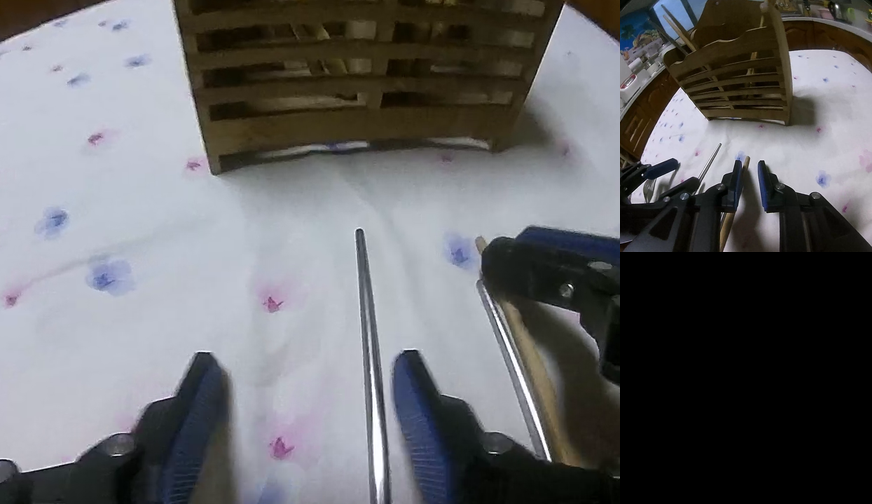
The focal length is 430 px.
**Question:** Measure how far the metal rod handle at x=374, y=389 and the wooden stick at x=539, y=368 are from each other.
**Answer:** around 6.1 cm

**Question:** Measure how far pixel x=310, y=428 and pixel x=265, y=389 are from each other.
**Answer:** around 1.9 cm

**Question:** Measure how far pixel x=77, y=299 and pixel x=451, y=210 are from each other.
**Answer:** around 15.4 cm

